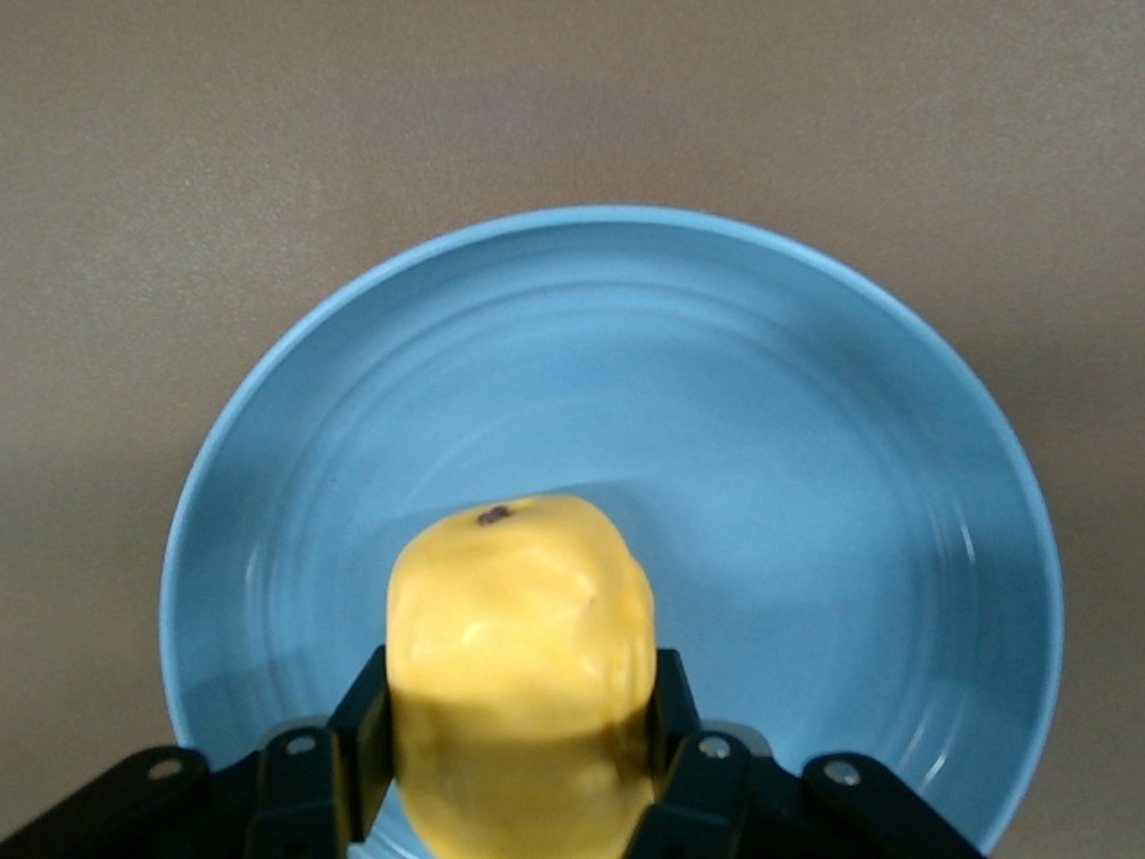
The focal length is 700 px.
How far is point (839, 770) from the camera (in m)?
0.106
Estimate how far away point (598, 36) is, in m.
0.152
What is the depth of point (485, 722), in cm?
12.7
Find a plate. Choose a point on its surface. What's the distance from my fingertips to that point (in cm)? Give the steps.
Where the fingertips would meet: pixel (531, 684), depth ≈ 16.4 cm
Plate: pixel (816, 484), depth ≈ 16.3 cm
Forward = object depth − fingertip depth = 16.3 − 16.4 = -0.1 cm
Right of the fingertips ≈ 6.7 cm
Down from the fingertips ≈ -4.8 cm
Distance = √(forward² + right² + down²) = √((-0.1)² + 6.7² + (-4.8)²) = 8.2 cm
